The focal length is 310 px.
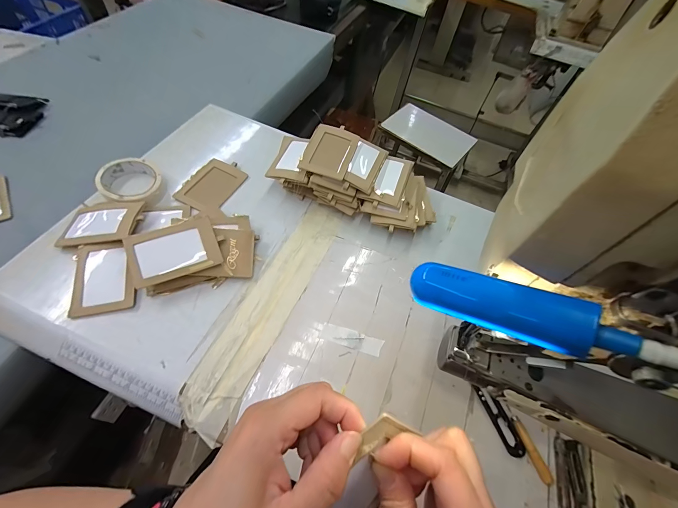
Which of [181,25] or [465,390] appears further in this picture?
[181,25]

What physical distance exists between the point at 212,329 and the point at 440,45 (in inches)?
93.33

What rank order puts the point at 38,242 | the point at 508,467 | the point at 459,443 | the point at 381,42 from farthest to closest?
the point at 381,42
the point at 38,242
the point at 508,467
the point at 459,443

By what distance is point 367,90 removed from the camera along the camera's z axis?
1657 mm

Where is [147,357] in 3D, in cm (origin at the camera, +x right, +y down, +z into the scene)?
(-23.6, 12.8, 37.8)

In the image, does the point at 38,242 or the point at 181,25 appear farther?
the point at 181,25

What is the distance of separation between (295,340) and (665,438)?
36.8cm

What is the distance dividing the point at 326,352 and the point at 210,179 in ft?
1.16

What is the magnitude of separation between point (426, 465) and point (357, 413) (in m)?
0.05

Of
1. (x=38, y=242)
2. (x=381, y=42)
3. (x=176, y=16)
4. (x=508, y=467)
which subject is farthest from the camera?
(x=381, y=42)

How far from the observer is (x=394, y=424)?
0.19m

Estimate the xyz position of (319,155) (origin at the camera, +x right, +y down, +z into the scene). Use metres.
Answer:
(-0.032, -0.156, 0.488)

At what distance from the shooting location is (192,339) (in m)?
0.39

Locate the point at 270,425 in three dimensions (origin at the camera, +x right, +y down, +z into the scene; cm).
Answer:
(-3.8, 9.6, 17.0)

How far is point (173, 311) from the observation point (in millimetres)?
410

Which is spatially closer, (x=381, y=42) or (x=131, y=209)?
(x=131, y=209)

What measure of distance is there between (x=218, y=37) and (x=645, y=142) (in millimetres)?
1166

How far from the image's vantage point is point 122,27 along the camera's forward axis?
89.3cm

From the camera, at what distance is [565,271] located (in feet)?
0.42

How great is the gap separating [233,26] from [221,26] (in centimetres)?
3.8

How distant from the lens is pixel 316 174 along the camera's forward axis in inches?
18.92

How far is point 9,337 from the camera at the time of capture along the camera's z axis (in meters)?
0.39

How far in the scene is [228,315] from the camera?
0.42m
